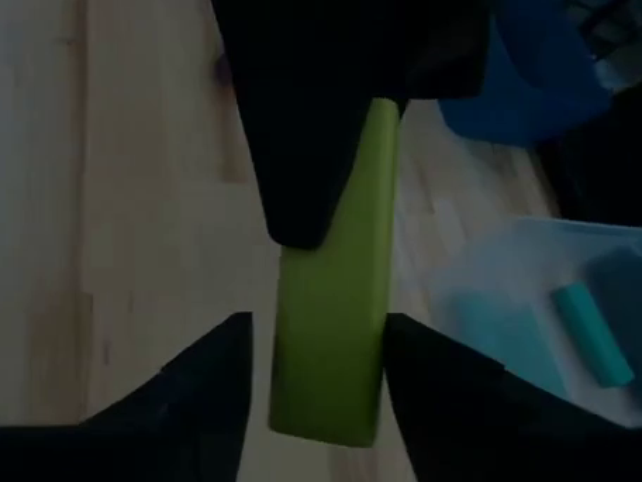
the lime green block near (334, 276) z distance from camera (m): 0.09
wrist cam up-down from the tool axis to the lime green block near (334, 276) (m; count up as positive): 0.02
